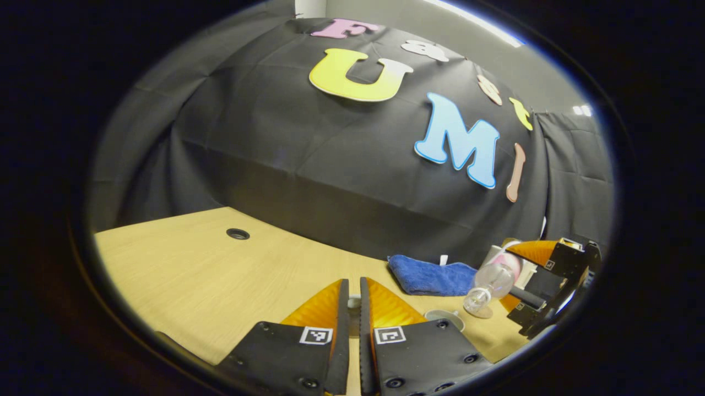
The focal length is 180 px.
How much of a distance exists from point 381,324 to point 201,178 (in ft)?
2.146

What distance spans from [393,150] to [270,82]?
507mm

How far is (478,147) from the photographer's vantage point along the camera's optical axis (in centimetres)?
52.1

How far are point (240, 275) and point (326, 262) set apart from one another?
0.218 metres

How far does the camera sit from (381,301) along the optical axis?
9.2 centimetres

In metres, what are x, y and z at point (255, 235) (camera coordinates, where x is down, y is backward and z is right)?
(0.096, -0.392, -0.247)

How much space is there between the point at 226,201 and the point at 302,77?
1.750 feet

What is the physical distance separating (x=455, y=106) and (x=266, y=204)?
809 millimetres

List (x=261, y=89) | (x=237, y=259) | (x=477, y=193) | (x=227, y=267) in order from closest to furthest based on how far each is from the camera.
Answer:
(x=227, y=267) < (x=237, y=259) < (x=261, y=89) < (x=477, y=193)

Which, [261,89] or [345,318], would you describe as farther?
[261,89]

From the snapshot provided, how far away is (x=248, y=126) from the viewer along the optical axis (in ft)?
1.406

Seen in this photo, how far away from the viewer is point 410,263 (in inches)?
17.96

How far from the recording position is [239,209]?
48.7 cm

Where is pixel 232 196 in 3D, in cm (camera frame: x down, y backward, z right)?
(-2.3, -46.8, -38.1)

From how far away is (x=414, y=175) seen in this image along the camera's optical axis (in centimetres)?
51.8

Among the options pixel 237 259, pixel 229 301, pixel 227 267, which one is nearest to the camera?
pixel 229 301

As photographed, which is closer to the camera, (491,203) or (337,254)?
(337,254)

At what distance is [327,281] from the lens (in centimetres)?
30.7

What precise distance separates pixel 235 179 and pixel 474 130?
34.78 inches

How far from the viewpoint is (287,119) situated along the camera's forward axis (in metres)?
0.448

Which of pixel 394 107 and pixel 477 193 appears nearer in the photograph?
pixel 394 107

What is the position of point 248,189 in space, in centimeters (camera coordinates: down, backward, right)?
(-4.5, -46.7, -31.6)

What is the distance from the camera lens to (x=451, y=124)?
0.519 metres
